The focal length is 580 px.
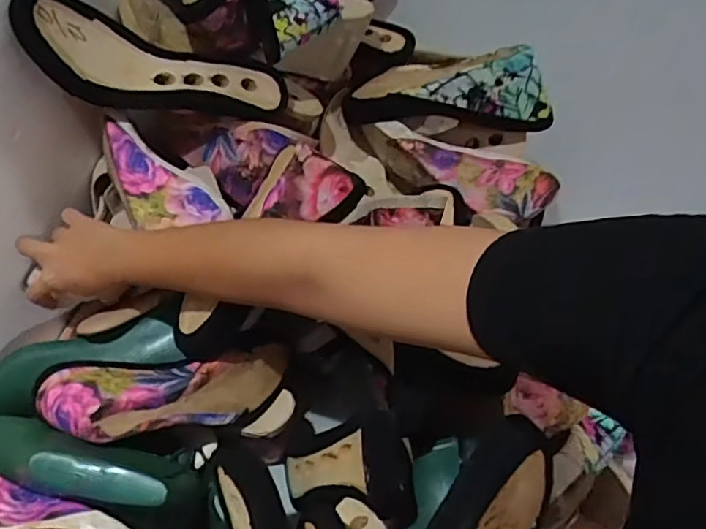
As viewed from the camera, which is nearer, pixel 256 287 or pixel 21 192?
pixel 256 287

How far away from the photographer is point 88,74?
1.778 feet

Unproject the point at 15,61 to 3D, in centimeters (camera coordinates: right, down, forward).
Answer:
(-30.3, -18.3, 52.4)

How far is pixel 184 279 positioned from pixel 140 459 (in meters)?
0.153

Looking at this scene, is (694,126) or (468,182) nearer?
(468,182)

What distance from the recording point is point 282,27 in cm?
57.0

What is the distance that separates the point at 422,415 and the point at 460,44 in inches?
32.65

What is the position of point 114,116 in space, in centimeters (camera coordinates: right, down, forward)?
(-23.7, -14.7, 58.0)

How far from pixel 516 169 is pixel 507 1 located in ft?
1.747

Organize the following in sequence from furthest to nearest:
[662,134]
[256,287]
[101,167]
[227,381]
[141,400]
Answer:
[662,134] → [101,167] → [227,381] → [141,400] → [256,287]

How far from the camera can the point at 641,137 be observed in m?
0.755

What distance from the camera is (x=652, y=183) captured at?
30.78 inches

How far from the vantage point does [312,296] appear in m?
0.391

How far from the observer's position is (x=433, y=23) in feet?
3.203

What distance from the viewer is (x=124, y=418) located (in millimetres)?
475

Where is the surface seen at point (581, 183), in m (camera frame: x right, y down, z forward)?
(0.294, -0.104, 0.754)

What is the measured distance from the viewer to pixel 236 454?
574 millimetres

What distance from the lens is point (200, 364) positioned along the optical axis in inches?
20.63

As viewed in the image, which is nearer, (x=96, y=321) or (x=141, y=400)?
(x=141, y=400)

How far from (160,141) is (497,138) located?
0.387 metres

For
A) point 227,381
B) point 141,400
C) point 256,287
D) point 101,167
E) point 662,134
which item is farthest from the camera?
point 662,134

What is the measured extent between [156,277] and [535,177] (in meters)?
0.398

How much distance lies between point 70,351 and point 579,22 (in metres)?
1.049
